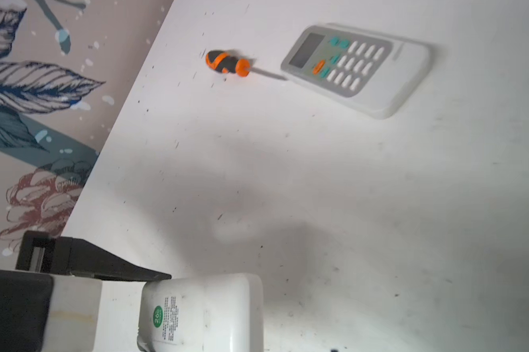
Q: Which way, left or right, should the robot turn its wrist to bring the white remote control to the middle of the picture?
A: Right.
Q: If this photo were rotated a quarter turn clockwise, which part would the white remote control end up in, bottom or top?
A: Bottom.
